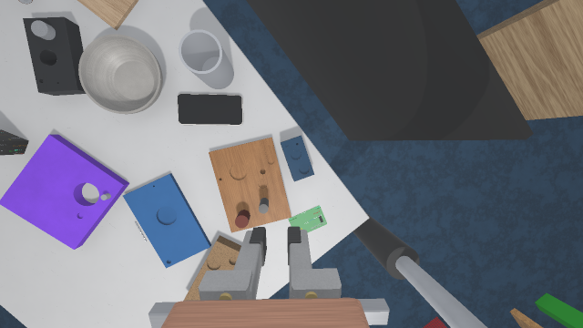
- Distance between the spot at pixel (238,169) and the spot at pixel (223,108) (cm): 14.0
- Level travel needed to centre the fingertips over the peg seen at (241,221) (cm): 13.4
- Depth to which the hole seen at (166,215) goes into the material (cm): 0.7
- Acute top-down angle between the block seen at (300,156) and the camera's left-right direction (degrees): 71
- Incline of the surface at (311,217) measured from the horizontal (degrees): 0
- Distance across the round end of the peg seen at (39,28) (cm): 2.9
